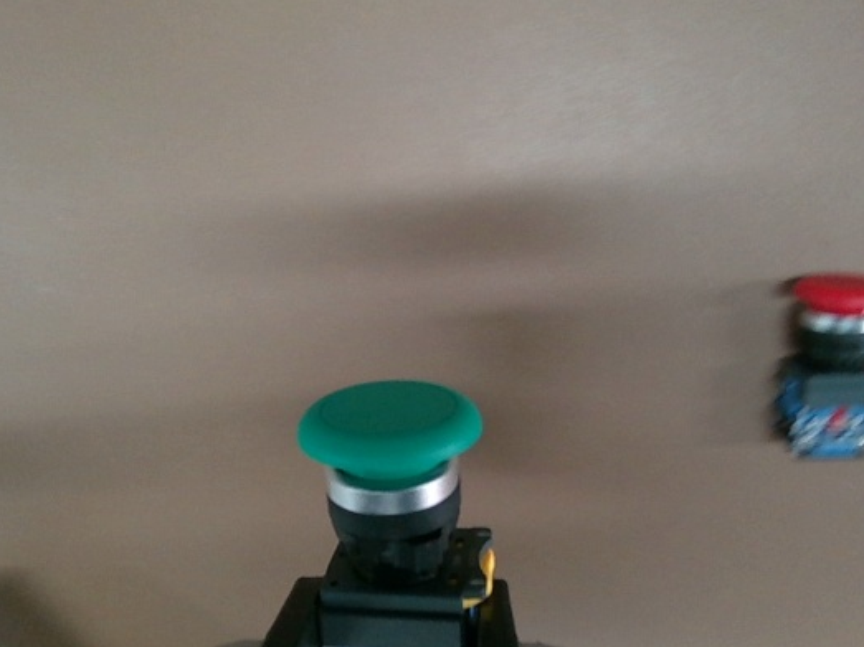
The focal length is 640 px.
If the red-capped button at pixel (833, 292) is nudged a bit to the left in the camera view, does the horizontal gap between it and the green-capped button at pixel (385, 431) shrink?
yes
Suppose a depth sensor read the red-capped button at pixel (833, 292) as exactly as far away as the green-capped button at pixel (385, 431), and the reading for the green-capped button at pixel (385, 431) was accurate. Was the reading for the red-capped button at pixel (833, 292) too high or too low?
too low
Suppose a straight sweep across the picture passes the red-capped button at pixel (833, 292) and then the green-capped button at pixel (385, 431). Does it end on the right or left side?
left
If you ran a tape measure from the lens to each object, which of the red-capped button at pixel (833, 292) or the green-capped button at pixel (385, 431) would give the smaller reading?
the green-capped button
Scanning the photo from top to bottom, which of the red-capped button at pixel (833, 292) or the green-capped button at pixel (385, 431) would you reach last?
the green-capped button
